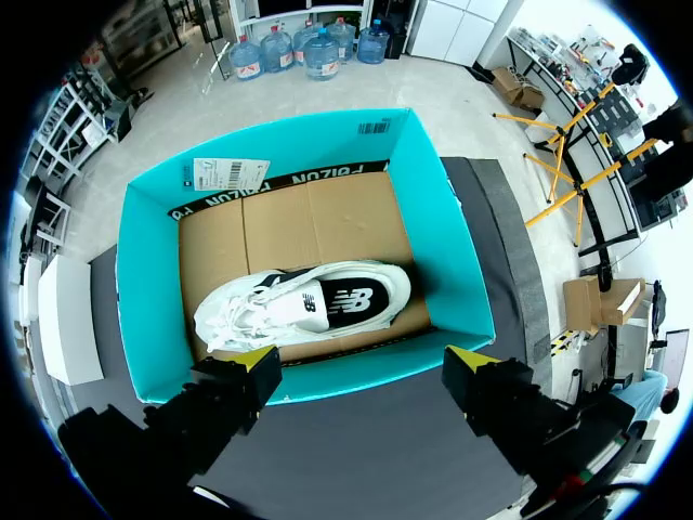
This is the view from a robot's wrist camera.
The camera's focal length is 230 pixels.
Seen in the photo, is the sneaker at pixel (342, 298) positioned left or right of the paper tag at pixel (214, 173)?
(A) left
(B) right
(B)
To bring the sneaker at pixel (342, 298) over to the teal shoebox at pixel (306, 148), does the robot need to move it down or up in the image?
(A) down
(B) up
(B)
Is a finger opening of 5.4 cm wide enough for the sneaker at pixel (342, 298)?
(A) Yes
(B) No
(B)
